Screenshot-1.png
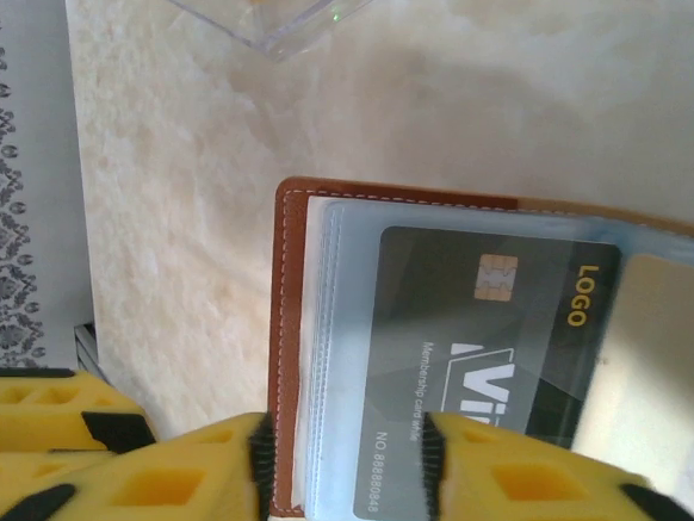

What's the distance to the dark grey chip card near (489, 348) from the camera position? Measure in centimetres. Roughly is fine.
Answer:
~11 cm
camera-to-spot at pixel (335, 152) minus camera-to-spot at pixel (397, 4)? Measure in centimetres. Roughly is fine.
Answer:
~3 cm
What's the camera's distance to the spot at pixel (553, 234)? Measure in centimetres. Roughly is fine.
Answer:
~10 cm
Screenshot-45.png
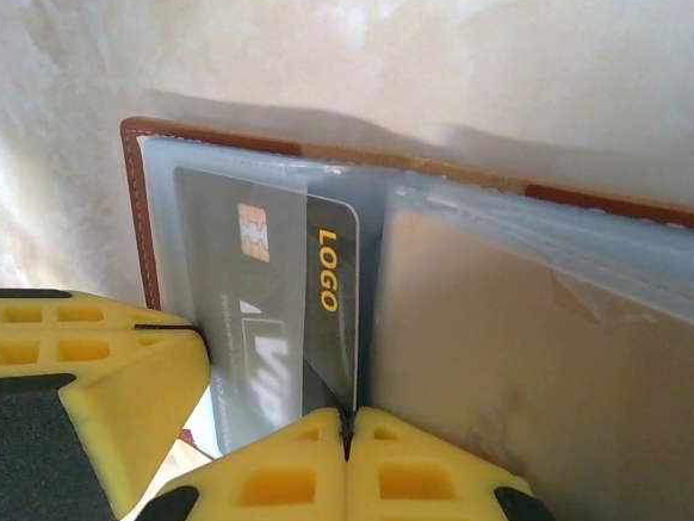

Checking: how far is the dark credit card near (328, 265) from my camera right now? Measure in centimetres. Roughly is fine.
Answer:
~8 cm
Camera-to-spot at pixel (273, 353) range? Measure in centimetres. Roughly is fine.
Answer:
~10 cm
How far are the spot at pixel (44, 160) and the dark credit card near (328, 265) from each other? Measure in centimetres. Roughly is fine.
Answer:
~14 cm
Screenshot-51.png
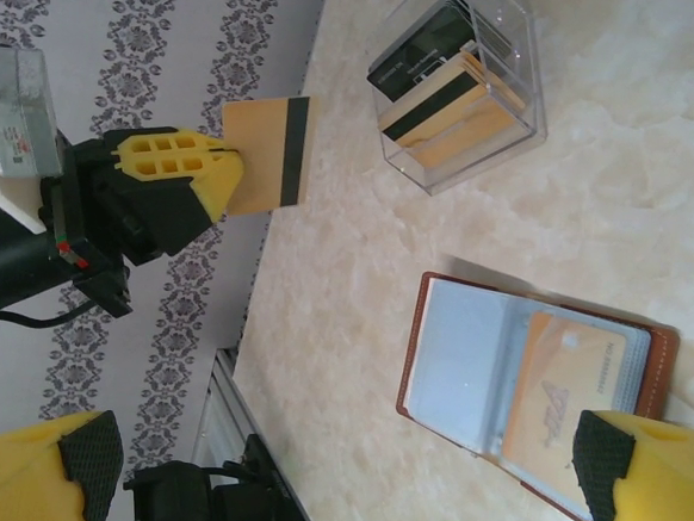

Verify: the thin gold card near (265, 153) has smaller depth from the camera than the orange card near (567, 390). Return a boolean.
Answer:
false
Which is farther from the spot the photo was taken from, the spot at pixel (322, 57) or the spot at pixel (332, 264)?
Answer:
the spot at pixel (322, 57)
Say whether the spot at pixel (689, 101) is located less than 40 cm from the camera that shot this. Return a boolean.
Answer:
true
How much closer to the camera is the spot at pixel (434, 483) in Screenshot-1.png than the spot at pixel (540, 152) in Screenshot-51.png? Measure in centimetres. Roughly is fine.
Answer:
20 cm
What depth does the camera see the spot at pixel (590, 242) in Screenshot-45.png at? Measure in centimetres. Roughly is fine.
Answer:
~6 cm
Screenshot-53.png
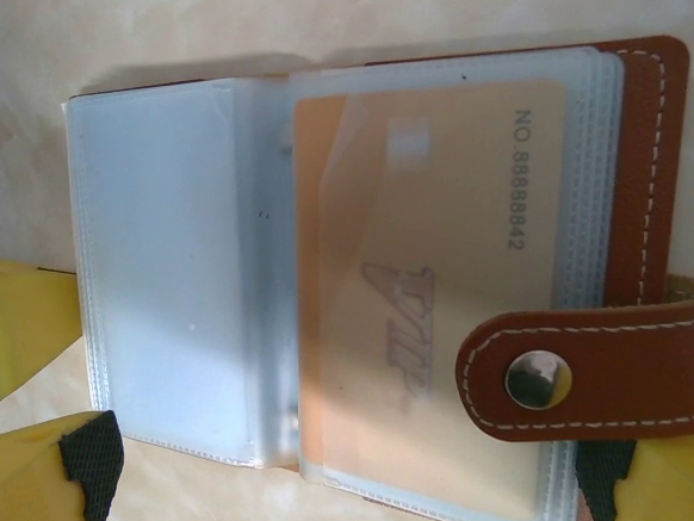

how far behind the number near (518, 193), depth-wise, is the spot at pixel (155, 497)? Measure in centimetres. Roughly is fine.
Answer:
~8 cm
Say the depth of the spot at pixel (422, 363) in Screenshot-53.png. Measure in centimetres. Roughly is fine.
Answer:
~9 cm
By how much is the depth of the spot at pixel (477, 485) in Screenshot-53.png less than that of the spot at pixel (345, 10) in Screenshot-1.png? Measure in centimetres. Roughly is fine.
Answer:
7 cm
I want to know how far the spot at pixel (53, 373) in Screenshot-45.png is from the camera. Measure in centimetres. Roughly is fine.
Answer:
~9 cm
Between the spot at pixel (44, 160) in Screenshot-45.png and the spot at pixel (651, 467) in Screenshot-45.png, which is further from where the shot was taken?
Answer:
the spot at pixel (44, 160) in Screenshot-45.png
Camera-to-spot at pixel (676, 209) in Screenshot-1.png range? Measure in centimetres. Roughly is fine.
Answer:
~10 cm
